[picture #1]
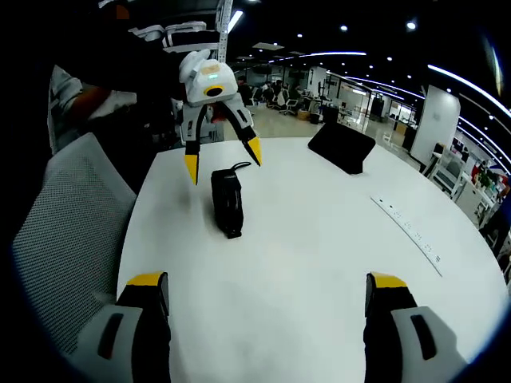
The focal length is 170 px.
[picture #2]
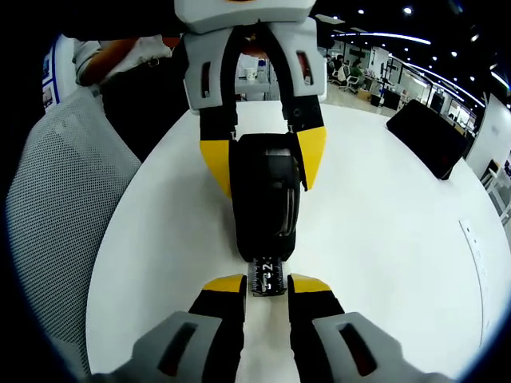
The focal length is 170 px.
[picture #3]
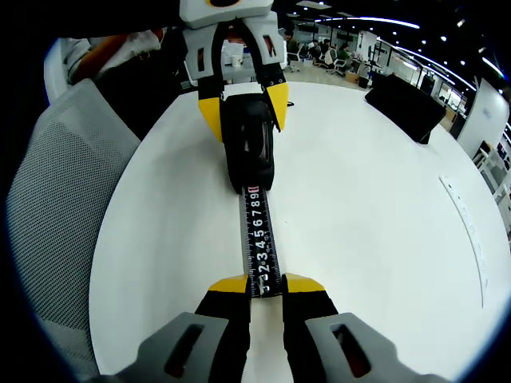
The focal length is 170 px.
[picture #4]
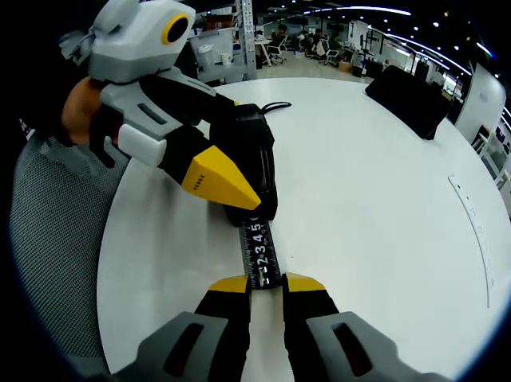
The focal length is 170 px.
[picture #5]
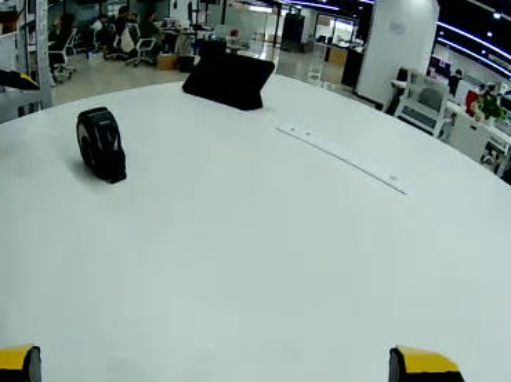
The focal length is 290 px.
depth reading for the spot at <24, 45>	1.11 m.
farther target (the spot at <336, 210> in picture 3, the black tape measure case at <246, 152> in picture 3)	The spot at <336, 210> in picture 3.
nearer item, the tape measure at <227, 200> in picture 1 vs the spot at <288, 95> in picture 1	The tape measure at <227, 200> in picture 1.
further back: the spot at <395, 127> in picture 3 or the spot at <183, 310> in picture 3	The spot at <395, 127> in picture 3.
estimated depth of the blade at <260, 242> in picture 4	0.12 m.
